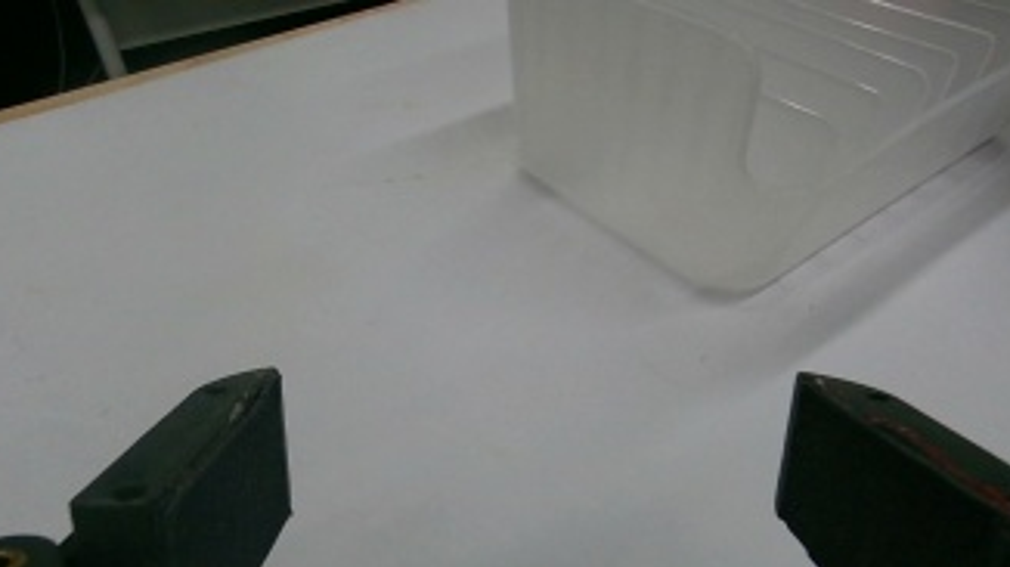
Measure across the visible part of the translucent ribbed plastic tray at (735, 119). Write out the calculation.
True size ≈ 20.6 cm
Edges: (522, 145), (977, 145)
Size in pixels = 977 − 522 = 455 px
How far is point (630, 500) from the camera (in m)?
0.193
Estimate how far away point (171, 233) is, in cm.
28.5
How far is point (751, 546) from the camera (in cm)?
18.3
